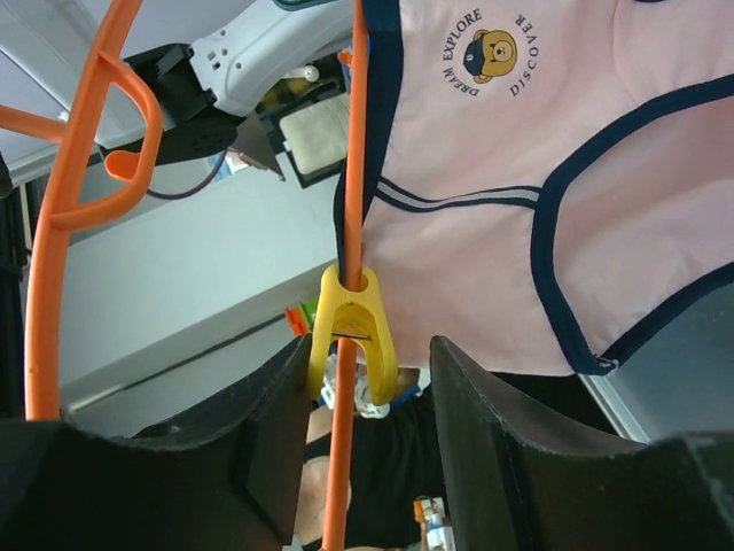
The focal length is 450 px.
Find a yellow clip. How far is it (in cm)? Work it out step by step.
Position in the image: (350, 315)
Edge pixels: (314, 331), (391, 339)
Span in the image = √((391 − 314)² + (339 − 331)²) = 77 px
Real span ≈ 2.6 cm
Distance = focal length × real span ÷ span in the image = 450 × 2.6 ÷ 77 = 15.2 cm
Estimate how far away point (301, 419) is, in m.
0.102
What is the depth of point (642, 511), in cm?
3.3
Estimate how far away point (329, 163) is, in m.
2.145
